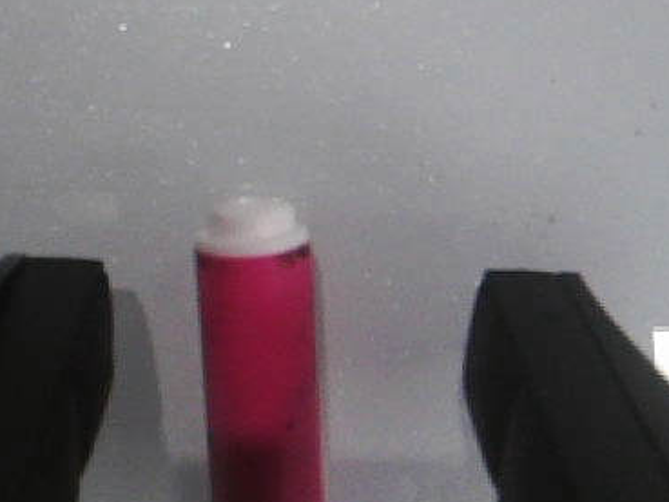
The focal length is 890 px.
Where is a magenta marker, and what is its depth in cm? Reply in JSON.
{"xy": [254, 258], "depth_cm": 11.6}
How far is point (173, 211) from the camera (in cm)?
12.6
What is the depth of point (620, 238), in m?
0.126
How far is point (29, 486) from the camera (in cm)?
7.6
